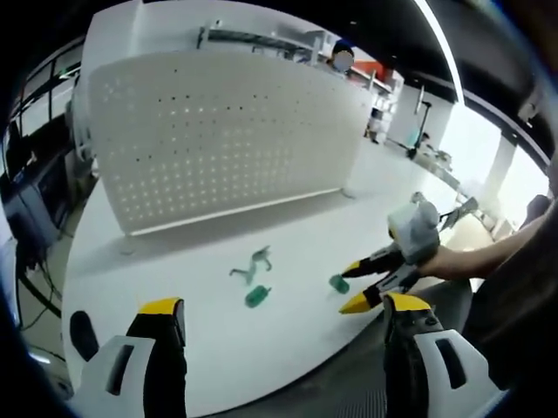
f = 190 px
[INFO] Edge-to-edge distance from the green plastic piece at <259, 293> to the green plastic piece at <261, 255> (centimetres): 2.1
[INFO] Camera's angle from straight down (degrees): 54
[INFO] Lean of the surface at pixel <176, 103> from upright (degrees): 1
